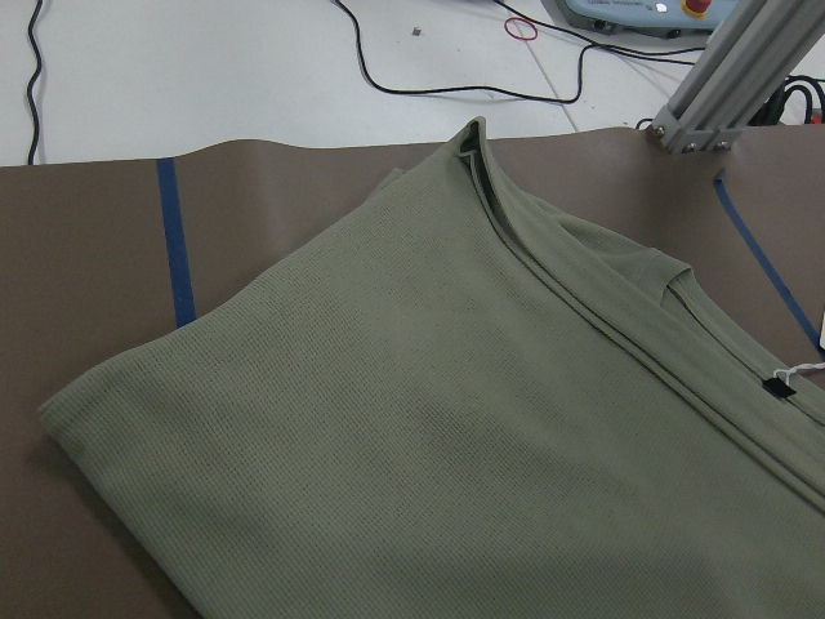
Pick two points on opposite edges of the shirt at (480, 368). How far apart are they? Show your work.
Actual size ≈ 39.6 cm
Endpoints: (92, 368), (771, 368)
Size in the image = 771 - 92 = 679 px
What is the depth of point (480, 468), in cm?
30.9
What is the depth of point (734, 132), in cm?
47.0
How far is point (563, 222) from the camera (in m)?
0.413
